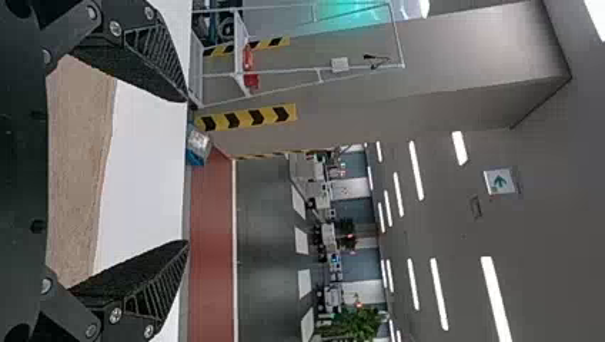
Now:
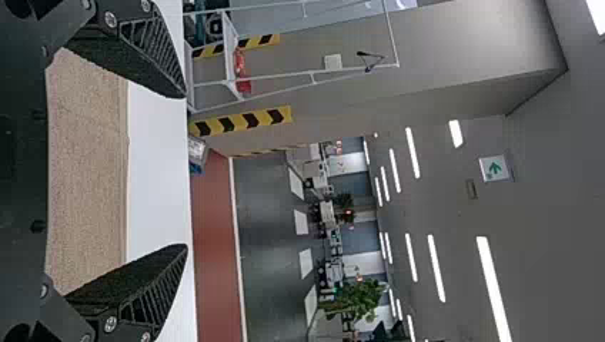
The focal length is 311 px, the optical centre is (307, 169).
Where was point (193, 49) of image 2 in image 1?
[204, 48]
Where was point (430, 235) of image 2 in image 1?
[433, 259]
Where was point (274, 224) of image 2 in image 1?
[273, 236]
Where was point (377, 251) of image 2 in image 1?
[378, 279]
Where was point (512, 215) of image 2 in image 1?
[518, 231]
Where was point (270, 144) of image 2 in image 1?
[274, 146]
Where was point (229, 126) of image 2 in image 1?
[234, 121]
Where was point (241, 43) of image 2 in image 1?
[252, 44]
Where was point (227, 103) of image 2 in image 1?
[234, 98]
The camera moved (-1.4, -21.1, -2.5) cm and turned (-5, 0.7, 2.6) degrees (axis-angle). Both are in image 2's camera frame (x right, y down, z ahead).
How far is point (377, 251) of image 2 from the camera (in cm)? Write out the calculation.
Same point in image 1: (378, 279)
Lens distortion: small
Corrected for the turn = (378, 279) rotated by (5, -0.7, -2.6) degrees = (376, 246)
Parallax in y = 246 - 251 = -5 px, too small to triangulate
Depth ~ 1154.6 cm
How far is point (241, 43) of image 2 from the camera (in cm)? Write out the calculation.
Same point in image 1: (252, 44)
Lens distortion: small
Corrected for the turn = (252, 44) rotated by (5, -0.7, -2.6) degrees = (239, 14)
Parallax in y = 14 - 43 = -29 px
Pixels from centre = 14 - 169 = -155 px
Depth = (focal length * move down - pixels from centre * move ahead) / parallax = (311 * (-21.1) - (-155) * (-2.5)) / (-29) = (-6562.1 - 387.5) / (-29) = -6949.6 / (-29) = 239.6 cm
